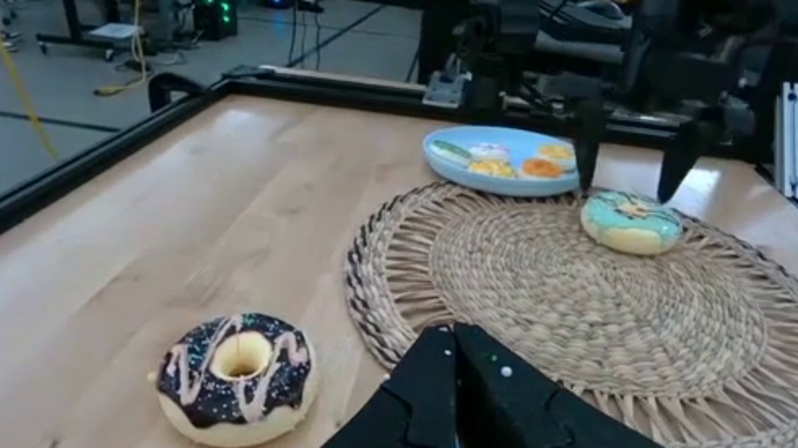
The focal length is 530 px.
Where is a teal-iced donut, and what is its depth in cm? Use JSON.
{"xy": [626, 221], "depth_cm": 43.2}
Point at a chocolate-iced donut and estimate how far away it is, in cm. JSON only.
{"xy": [236, 383], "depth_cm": 25.3}
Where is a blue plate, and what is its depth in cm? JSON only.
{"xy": [517, 140], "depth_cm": 60.7}
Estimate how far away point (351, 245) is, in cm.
42.4
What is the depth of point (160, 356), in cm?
30.4
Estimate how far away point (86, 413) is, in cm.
26.5
